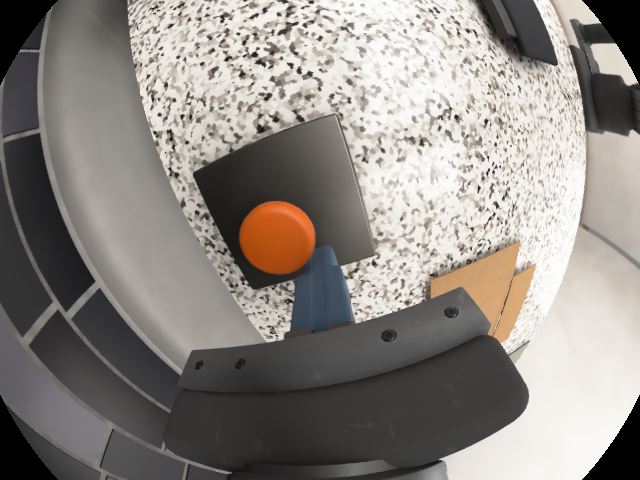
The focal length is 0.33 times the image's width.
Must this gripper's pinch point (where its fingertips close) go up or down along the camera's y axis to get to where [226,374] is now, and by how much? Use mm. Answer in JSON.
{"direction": "down", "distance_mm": 33}

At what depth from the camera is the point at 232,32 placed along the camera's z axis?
100 millimetres

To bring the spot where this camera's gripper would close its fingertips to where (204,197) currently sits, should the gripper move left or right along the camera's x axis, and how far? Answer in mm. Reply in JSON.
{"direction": "left", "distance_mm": 93}

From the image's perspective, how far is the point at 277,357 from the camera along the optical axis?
6.1 cm

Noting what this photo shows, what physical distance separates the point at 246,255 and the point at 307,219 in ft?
0.136

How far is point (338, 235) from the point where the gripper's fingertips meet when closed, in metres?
0.027

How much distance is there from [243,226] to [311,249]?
1.57 inches

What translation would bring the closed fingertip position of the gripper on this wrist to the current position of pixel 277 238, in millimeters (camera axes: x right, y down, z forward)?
(-24, -14, -39)

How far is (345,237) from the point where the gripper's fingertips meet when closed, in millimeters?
30

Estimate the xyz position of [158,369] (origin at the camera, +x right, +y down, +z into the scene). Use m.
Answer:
(-0.270, 0.217, 0.239)

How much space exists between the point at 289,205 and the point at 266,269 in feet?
0.133

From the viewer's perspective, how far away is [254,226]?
111 millimetres

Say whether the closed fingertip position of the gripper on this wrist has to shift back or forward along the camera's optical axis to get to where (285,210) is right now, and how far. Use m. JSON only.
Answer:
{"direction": "back", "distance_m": 0.045}

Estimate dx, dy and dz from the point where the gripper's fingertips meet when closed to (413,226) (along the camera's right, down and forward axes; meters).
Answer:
(0.082, -0.026, 0.024)

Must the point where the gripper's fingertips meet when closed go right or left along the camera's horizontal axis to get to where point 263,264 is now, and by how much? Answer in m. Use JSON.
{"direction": "left", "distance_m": 0.034}

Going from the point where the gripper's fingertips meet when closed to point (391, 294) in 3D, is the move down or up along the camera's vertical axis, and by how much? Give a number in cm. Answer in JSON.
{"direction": "down", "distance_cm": 4.4}

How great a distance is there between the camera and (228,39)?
0.336 feet

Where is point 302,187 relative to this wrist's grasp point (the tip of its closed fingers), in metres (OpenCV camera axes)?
(-0.014, -0.052, -0.002)

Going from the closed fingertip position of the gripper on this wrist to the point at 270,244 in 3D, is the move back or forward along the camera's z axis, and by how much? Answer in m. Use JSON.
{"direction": "back", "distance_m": 0.038}

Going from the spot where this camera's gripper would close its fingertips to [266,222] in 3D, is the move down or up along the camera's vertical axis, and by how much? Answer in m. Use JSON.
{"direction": "up", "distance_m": 0.023}
